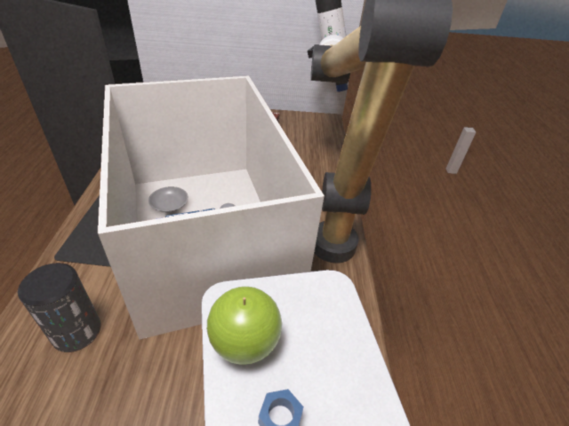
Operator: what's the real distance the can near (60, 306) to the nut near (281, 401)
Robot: 29.4 centimeters
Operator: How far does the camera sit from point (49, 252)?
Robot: 64.6 centimeters
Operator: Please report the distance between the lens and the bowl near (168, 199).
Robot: 75.8 centimeters
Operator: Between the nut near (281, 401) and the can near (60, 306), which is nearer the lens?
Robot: the nut
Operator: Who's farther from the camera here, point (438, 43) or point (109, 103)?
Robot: point (109, 103)
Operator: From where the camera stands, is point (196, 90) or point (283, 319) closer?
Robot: point (283, 319)
